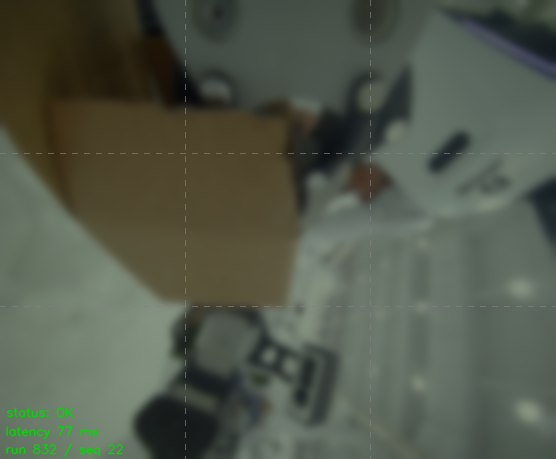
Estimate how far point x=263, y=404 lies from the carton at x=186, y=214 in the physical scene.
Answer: 6.463 metres
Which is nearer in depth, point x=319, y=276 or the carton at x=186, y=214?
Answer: the carton at x=186, y=214
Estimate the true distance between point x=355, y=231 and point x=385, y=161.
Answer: 0.189 metres
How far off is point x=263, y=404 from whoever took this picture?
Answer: 4.976 metres
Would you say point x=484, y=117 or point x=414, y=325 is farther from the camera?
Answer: point x=414, y=325
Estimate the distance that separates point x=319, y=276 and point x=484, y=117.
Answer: 6.985 metres
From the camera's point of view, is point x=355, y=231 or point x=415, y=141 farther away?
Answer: point x=355, y=231
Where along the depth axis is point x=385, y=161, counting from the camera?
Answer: 0.369 metres
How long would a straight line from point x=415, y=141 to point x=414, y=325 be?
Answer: 5.389 metres
